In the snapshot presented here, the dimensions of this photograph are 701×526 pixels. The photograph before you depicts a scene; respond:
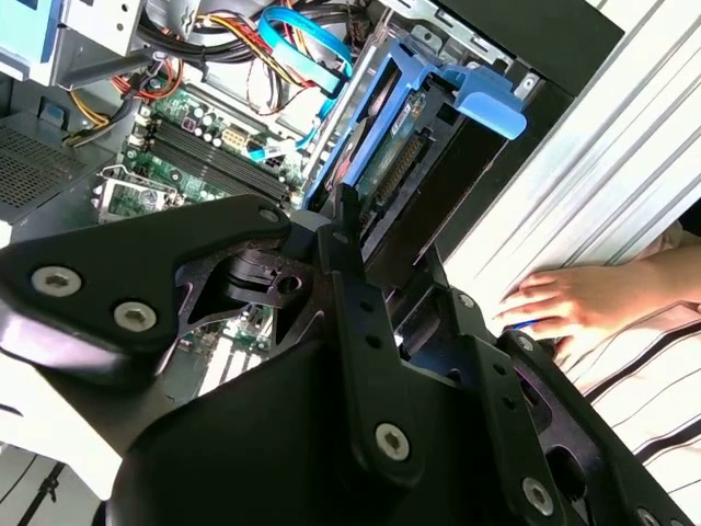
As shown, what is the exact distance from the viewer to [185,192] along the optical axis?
1.393 feet

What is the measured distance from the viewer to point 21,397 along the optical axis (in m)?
0.066

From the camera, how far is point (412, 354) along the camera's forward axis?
0.432ft

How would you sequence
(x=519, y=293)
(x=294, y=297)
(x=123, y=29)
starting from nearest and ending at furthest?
(x=294, y=297) < (x=123, y=29) < (x=519, y=293)

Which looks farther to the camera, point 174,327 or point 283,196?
point 283,196

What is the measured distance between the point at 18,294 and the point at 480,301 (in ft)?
1.621

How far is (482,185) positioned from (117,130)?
342 millimetres

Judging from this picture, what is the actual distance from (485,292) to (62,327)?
486 mm

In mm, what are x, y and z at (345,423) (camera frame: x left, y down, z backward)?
(1, 25, -66)

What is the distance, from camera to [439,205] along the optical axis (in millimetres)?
132

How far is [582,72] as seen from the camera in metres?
0.219

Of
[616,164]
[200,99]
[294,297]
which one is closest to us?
[294,297]

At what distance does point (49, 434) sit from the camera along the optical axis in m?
0.067

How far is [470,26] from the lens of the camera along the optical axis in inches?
8.37

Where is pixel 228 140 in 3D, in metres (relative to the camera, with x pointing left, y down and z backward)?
(0.108, -0.107, -0.386)

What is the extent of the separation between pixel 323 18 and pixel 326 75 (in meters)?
0.112

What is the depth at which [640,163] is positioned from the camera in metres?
0.420

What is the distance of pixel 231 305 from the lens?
11.1 cm

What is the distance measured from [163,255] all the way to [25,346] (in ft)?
0.085

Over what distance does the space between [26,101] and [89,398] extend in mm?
443

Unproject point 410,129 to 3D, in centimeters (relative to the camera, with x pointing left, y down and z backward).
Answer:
(-1.9, -4.1, -13.5)

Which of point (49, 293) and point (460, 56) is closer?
point (49, 293)

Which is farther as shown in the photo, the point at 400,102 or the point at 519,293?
the point at 519,293
